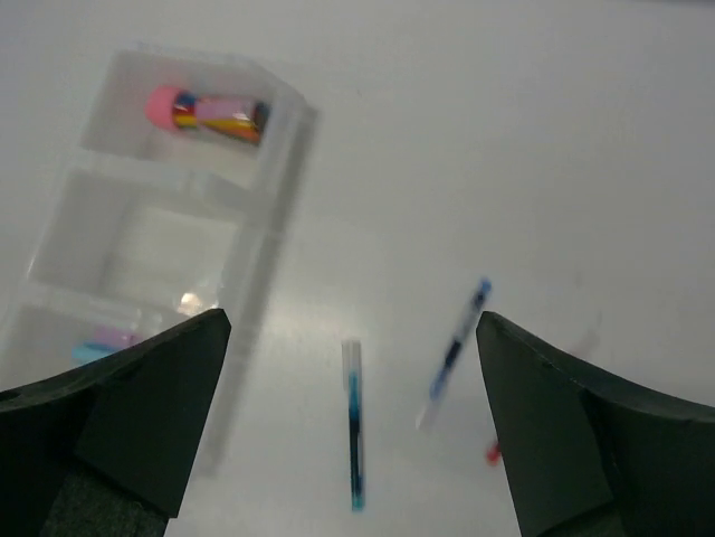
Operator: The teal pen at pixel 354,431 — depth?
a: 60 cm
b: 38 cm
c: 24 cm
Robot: b
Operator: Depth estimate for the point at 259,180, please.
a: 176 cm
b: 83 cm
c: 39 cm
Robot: c
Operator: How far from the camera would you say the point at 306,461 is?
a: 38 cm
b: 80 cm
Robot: a
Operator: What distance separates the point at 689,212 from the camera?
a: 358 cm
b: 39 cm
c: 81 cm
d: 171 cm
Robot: b
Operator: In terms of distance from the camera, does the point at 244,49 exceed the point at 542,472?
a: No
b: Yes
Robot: b
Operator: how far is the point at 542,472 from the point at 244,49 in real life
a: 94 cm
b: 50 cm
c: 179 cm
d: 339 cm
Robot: b
